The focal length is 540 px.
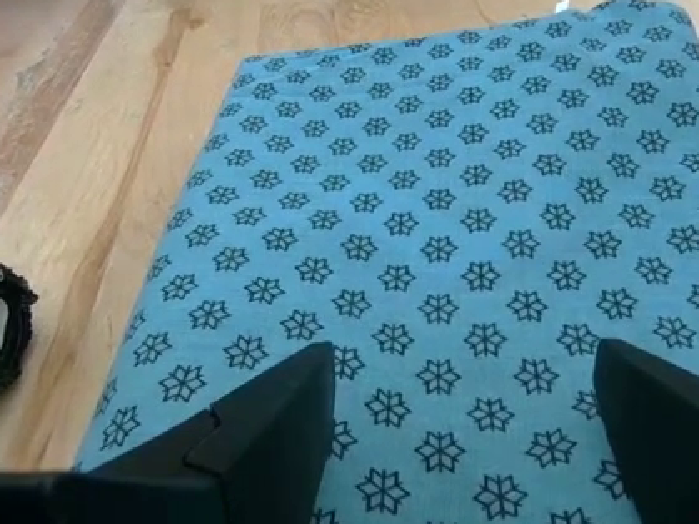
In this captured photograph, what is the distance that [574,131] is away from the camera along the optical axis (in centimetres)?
15.0

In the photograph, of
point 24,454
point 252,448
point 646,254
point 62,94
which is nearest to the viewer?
point 252,448

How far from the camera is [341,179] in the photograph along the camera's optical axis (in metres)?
0.161

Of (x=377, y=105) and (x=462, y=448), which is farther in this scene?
(x=377, y=105)

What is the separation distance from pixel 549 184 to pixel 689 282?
0.143 ft

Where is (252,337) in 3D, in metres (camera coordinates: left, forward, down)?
(0.021, 0.122, 0.017)

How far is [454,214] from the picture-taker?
0.142 metres

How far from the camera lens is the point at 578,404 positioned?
0.334ft

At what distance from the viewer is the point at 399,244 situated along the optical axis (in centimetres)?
13.8

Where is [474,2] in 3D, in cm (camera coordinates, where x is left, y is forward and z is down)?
(-8.0, 33.7, -16.4)

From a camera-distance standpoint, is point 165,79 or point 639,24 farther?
point 165,79

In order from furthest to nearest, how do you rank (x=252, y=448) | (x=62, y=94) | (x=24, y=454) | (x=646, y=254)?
(x=62, y=94) > (x=24, y=454) > (x=646, y=254) > (x=252, y=448)

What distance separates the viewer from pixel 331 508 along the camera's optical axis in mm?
95

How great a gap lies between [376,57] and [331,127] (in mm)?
38

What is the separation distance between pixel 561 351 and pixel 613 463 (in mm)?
25

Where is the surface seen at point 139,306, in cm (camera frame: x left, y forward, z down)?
(5.1, 13.8, 1.1)

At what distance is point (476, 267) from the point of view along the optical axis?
12.9 cm

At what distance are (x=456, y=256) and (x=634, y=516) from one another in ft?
0.224

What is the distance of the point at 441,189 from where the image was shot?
5.87 inches

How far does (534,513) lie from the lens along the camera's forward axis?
3.53 inches

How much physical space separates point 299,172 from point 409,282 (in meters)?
0.057

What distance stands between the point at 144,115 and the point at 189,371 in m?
0.179

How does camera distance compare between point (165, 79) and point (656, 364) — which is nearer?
point (656, 364)
